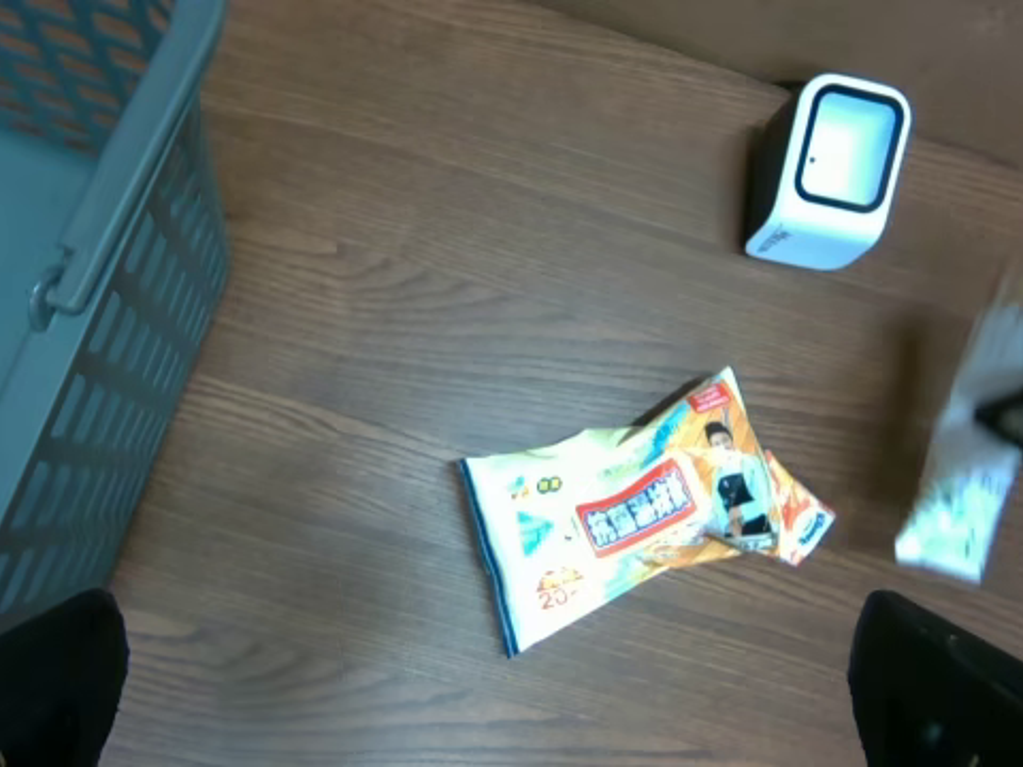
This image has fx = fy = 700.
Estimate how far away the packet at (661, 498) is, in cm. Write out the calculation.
True span ≈ 21.0 cm
Endpoints: (483, 556), (773, 462)
Apparent span = √((773 − 483)² + (556 − 462)²) = 305 px
Distance from the camera = focal length × true span ÷ apparent span = 700 × 21.0 ÷ 305 = 48.2 cm
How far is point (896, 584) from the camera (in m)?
0.533
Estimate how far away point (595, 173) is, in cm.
56.1
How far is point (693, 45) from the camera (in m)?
0.584
